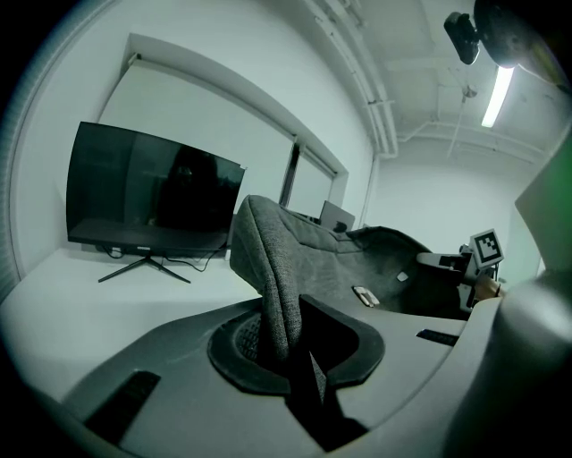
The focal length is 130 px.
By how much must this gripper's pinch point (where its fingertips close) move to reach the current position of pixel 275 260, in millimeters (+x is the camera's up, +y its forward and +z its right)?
(30, -13, -17)

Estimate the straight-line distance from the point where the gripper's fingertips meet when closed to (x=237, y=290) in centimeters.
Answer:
45.4

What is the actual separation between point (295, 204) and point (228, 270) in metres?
0.89

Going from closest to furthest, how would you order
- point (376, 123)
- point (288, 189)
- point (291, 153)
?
point (291, 153) < point (288, 189) < point (376, 123)

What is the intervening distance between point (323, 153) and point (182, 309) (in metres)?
1.51

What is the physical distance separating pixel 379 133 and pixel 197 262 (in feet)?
9.17

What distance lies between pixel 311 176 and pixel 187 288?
136.7 cm

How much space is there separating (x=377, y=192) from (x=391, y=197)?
0.962 feet

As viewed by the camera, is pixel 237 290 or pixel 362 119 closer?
pixel 237 290

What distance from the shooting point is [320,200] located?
5.150ft

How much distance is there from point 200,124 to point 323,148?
3.352 ft

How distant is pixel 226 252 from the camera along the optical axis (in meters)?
0.69

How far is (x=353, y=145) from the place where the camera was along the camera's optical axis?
4.881 feet

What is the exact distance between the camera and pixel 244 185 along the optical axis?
0.84 metres

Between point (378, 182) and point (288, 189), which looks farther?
point (378, 182)

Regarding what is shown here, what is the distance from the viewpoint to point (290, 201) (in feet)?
4.02

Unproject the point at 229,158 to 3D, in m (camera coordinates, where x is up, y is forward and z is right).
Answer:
(0.422, 0.722, -0.353)

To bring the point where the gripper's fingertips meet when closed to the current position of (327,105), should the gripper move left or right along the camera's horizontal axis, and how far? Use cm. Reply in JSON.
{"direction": "right", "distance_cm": 36.6}

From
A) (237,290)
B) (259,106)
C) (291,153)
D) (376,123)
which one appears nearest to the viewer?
(237,290)

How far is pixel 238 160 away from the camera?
76.4cm

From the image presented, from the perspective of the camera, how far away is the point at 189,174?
35.8 centimetres

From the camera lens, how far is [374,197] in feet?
7.81

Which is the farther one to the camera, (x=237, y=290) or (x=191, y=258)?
(x=191, y=258)

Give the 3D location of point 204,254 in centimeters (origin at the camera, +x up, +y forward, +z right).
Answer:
(-12.8, 61.0, -42.0)

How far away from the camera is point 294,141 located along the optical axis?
3.370 feet

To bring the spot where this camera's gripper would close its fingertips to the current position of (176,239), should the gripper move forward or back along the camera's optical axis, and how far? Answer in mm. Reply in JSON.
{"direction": "forward", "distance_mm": 281}

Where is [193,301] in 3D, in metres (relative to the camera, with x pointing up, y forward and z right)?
(-0.221, 0.337, -0.290)
